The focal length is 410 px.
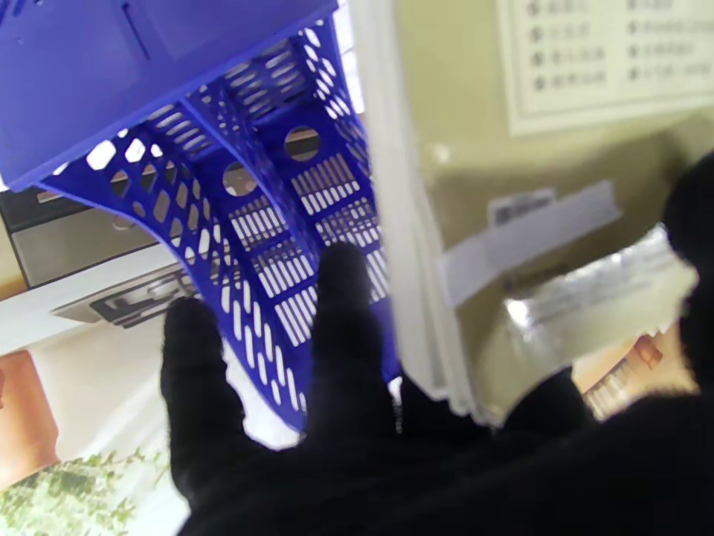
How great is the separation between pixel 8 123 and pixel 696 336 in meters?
0.222

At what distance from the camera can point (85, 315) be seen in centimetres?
48.9

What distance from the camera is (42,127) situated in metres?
0.162

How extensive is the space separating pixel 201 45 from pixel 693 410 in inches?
7.44

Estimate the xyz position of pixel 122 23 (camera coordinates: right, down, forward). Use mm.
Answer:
(-94, -98, 166)

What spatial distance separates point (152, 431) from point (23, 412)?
128mm

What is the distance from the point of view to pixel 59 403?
1.463ft

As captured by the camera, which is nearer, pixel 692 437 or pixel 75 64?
pixel 692 437

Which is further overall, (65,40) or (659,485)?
(65,40)

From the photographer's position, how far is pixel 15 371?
1.474 ft

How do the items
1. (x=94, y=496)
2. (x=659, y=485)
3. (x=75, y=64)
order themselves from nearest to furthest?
1. (x=659, y=485)
2. (x=75, y=64)
3. (x=94, y=496)

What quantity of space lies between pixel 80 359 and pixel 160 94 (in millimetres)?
420

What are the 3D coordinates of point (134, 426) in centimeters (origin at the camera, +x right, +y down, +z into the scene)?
(-24.0, 17.2, 45.3)

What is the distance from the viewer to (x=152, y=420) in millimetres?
458

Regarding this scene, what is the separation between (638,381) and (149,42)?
2.413ft

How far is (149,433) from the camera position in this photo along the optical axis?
0.451m

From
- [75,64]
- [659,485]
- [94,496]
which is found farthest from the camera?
[94,496]

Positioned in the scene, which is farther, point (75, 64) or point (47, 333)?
point (47, 333)

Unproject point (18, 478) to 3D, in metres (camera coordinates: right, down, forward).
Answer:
(-0.331, 0.207, 0.411)

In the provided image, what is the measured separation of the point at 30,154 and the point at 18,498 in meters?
0.416

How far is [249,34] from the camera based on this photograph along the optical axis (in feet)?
0.536

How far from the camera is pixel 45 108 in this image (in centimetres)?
16.3

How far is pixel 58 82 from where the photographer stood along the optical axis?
0.539 ft
